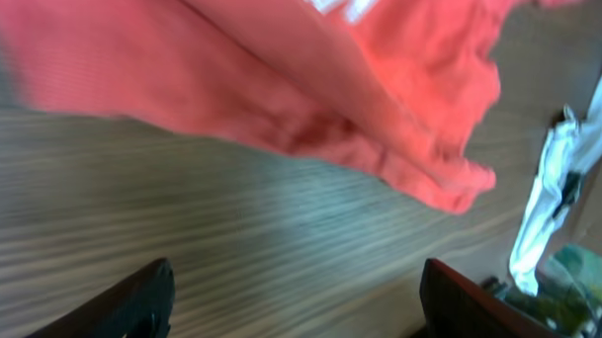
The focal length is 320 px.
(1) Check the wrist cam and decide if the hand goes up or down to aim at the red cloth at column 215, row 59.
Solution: Go up to aim at the red cloth.
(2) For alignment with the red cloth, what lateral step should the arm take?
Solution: 1.4 inches to the left, approximately.
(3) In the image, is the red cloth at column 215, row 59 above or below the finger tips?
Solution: The red cloth at column 215, row 59 appears above the finger tips in the image.
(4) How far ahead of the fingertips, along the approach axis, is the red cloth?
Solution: The red cloth: 2.9 inches.
